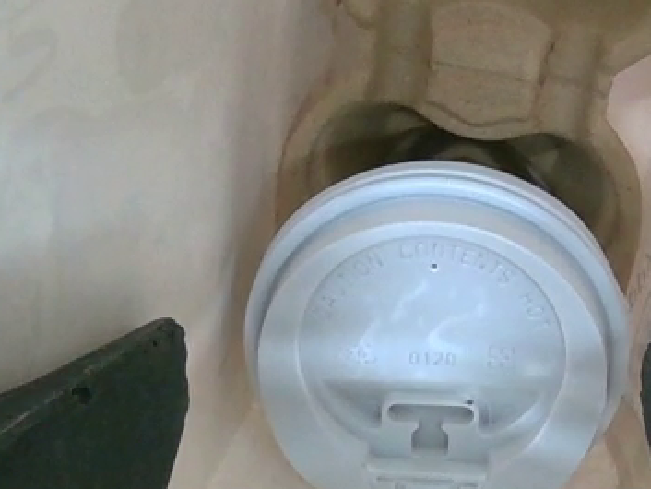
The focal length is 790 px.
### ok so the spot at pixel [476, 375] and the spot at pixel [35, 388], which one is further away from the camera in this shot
the spot at pixel [476, 375]

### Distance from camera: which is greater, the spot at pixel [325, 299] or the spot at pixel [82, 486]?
the spot at pixel [325, 299]

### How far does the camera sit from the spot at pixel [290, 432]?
0.18 m

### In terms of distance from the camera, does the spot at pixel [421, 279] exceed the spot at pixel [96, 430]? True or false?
true

